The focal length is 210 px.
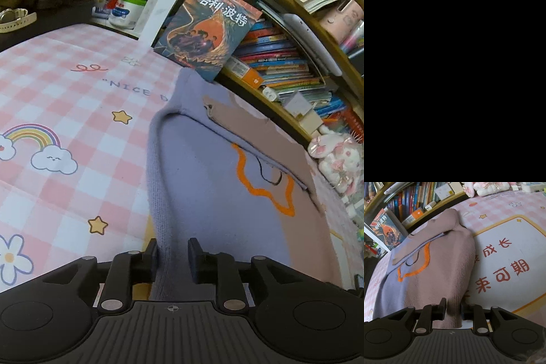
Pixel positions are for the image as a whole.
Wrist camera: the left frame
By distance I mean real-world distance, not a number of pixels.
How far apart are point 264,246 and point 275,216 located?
0.06 m

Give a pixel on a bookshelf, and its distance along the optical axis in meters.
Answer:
(293, 70), 0.512 meters

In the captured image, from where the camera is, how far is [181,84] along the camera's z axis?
0.34m

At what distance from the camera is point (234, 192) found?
235 millimetres

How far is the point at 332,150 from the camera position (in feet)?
1.74

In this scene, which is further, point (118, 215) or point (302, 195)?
point (302, 195)

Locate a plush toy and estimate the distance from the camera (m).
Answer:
(338, 159), 0.523 m

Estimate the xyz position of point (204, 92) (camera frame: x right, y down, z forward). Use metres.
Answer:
(0.043, -0.165, 0.359)

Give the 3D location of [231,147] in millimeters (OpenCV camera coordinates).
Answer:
(72, -50, 299)

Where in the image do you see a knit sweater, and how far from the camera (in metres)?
(201, 179), 0.220 metres

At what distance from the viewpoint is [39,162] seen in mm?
152

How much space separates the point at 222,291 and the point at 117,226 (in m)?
0.12

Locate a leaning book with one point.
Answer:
(207, 36)

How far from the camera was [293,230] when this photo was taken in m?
0.27

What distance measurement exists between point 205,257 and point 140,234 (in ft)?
0.26

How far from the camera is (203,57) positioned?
0.42 metres

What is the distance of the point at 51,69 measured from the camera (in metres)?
0.23

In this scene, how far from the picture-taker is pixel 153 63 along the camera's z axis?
38.1 centimetres

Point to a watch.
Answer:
(12, 18)

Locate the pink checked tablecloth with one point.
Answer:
(42, 179)

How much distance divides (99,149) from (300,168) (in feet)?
1.27

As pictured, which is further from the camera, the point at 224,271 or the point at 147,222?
the point at 147,222

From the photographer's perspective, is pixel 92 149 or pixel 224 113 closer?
pixel 92 149
